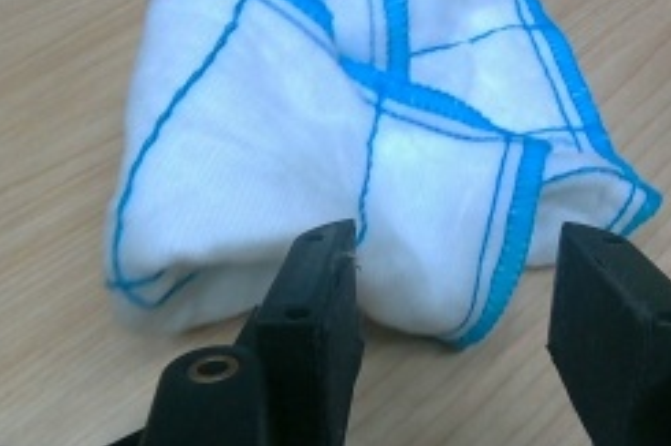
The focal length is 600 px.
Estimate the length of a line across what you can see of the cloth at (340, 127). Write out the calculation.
Physical size ≈ 14.3 cm
Edges: (126, 114), (615, 145)
Apparent size = √((615 − 126)² + (145 − 114)²) = 490 px
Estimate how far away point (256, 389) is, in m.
0.067
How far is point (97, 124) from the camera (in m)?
0.200
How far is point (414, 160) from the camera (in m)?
0.153
